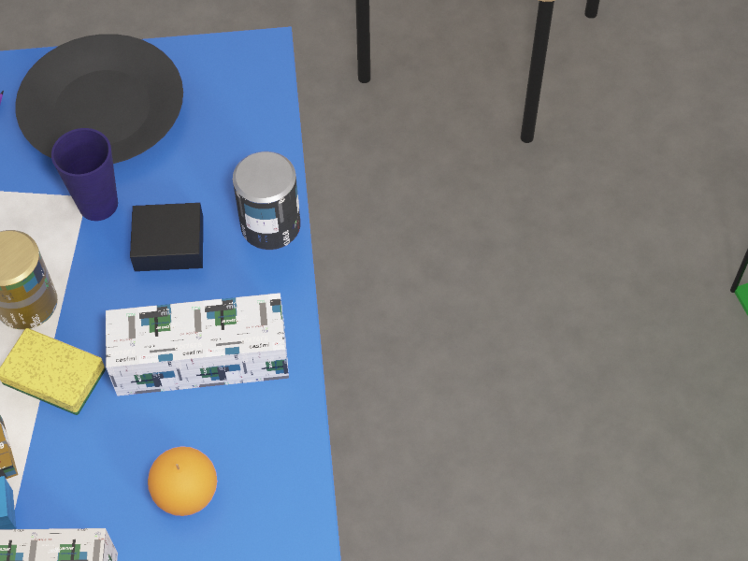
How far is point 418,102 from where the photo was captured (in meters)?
2.932

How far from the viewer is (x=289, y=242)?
5.461 feet

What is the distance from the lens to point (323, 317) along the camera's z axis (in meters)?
2.663

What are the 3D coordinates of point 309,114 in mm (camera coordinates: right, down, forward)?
(-137, -355, 2918)

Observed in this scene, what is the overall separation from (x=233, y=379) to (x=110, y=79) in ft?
1.589

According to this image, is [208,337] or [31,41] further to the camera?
[31,41]

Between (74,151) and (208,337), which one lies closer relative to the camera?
(208,337)

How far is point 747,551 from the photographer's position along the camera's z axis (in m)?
2.413

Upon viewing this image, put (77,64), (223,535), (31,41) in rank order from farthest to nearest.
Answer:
(31,41)
(77,64)
(223,535)

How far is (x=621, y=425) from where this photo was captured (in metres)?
2.539

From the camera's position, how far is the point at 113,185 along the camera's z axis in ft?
5.432

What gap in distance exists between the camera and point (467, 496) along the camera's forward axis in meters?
2.470

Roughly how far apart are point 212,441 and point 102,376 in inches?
6.17

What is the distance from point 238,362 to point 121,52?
20.39 inches

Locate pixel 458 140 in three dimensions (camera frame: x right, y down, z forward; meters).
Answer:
(0.178, -0.295, 2.879)

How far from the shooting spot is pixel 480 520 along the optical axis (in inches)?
96.34

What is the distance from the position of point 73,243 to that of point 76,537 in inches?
16.41
